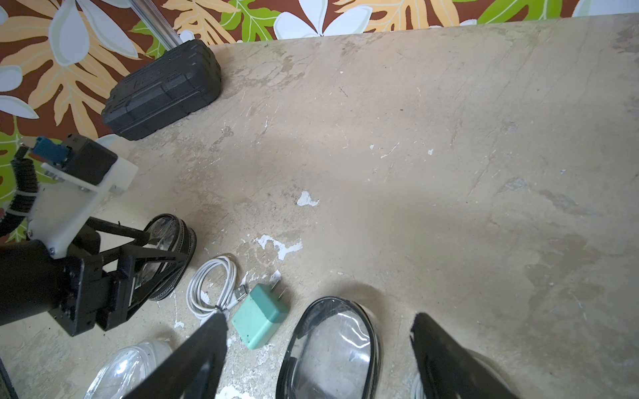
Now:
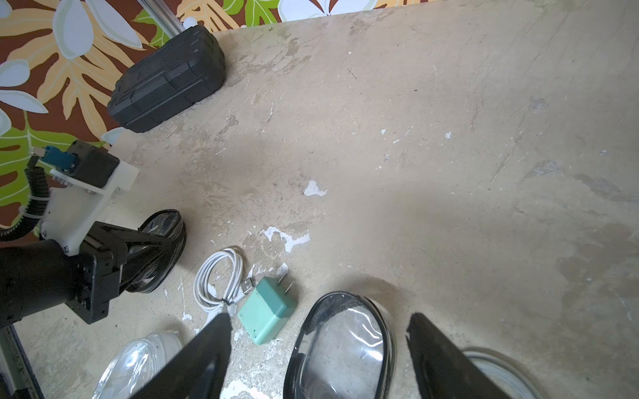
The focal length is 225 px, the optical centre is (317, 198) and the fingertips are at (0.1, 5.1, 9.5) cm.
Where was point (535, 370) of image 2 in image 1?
[507, 367]
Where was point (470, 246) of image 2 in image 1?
[449, 254]
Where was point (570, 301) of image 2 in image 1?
[536, 303]
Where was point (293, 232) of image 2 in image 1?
[286, 240]
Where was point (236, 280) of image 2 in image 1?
[230, 287]
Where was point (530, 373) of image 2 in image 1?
[502, 370]
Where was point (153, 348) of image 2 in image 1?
[145, 356]
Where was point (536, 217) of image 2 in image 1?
[507, 228]
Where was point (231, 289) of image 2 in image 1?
[224, 296]
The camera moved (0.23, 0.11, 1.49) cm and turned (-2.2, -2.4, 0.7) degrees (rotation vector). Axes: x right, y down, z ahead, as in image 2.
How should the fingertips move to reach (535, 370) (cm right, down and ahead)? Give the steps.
Same point in image 1: (507, 367)
Lens distortion: small
Corrected for the turn = (507, 367) rotated by (2.2, 2.4, -0.7) degrees = (520, 357)
Disparity in x = 520 − 535 = -15 px
Pixels from centre = 520 − 317 = 203 px
Depth = (focal length × move right − pixels from centre × move ahead) / disparity = (225 × 0.23 − 203 × 1.49) / (-15) = (51.75 − 302.47) / (-15) = -250.72 / (-15) = 16.7 cm
Right of the camera ≈ 16.3 cm
Down from the camera ≈ 12.0 cm
From the fingertips = (right, down, depth) − fingertips = (16.3, 12.0, 16.7) − (0.1, 5.1, 9.5) = (16.2, 6.9, 7.2) cm
Between the fingers? no
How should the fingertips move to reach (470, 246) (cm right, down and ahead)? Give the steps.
Same point in image 1: (449, 254)
Lens distortion: small
Corrected for the turn = (449, 254) rotated by (2.2, 2.4, -0.7) degrees = (461, 245)
Disparity in x = 461 − 470 = -9 px, too small to triangulate
Depth ≈ 20.1 cm
Right of the camera ≈ 13.7 cm
Down from the camera ≈ 4.0 cm
From the fingertips = (right, down, depth) − fingertips = (13.7, 4.0, 20.1) − (0.1, 5.1, 9.5) = (13.6, -1.1, 10.6) cm
Between the fingers? no
